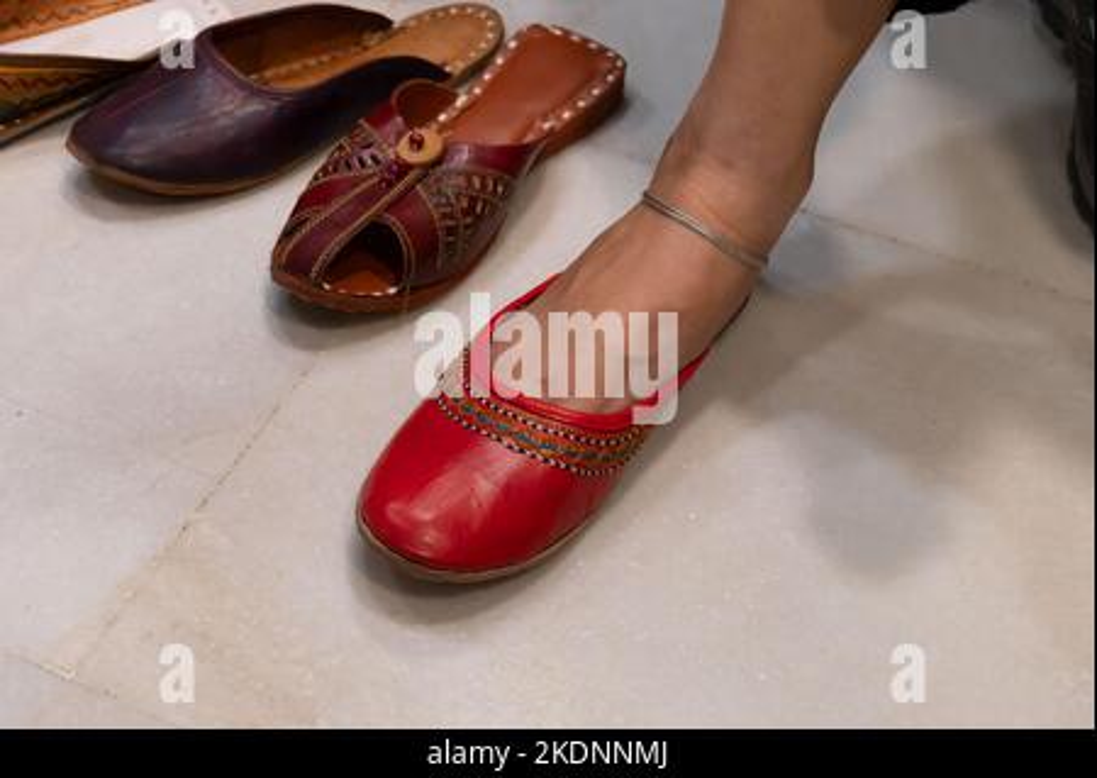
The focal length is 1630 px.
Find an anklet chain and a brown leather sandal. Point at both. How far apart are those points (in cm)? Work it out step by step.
Anklet chain: at (708, 235), depth ≈ 77.6 cm
Brown leather sandal: at (440, 174), depth ≈ 82.6 cm
Difference in the image plane ≈ 13.6 cm
Depth difference = 82.6 − 77.6 = 5.0 cm
Total distance = √(difference in the image plane² + depth difference²) = √(13.6² + 5.0²) = 14.5 cm
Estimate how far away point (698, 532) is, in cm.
77.5
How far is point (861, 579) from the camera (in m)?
0.731
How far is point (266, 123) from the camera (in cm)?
89.0
